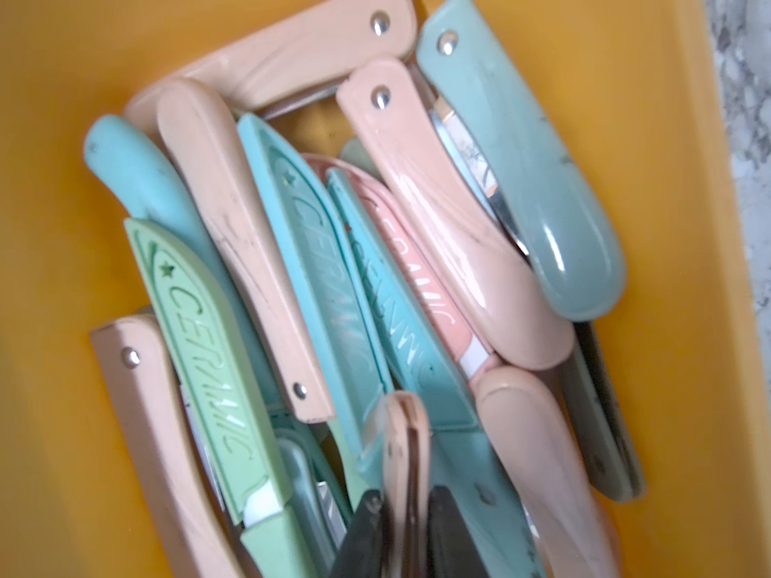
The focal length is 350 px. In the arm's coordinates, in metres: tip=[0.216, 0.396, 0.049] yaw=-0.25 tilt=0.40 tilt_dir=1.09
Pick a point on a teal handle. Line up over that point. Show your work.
Teal handle: at (566, 233)
Spot straight below the gripper: (399, 510)
Gap right in the image ≈ 0.044 m
Gap up in the image ≈ 0.070 m
Image right, in the arm's axes = (cos(yaw), sin(yaw)) = (cos(-0.25), sin(-0.25)) = (0.969, -0.247)
Image up, in the arm's axes = (-sin(yaw), cos(yaw)) = (0.247, 0.969)
Move = gap right * image right + gap up * image up = 0.044 * (0.969, -0.247) + 0.070 * (0.247, 0.969) = (0.060, 0.057) m
New position = tip + move = (0.216, 0.396) + (0.060, 0.057) = (0.276, 0.453) m
Length of the move = sqrt(0.060^2 + 0.057^2) = 0.083 m
Lined up already (within 0.02 m)? 0.083 >= 0.02, so no
